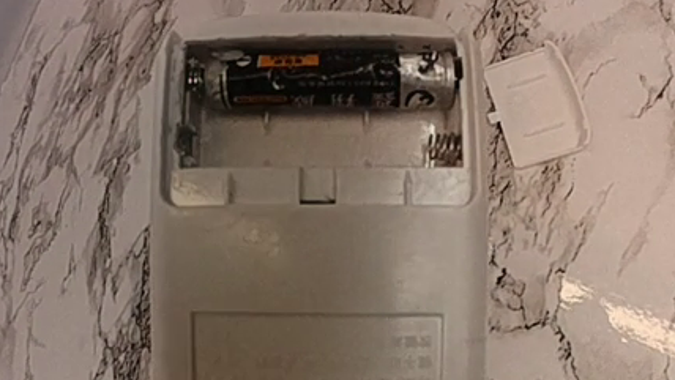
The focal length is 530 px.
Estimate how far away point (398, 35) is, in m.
0.081
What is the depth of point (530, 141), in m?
0.201
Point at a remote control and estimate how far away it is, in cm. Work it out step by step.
Pixel: (316, 372)
Opposite edges: (153, 318), (484, 318)
Apparent span = 484 - 153 = 331 px
Physical span ≈ 5.1 cm
Distance from the camera = focal length * physical span / apparent span = 530 * 5.1 / 331 = 8.2 cm
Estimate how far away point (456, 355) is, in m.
0.078
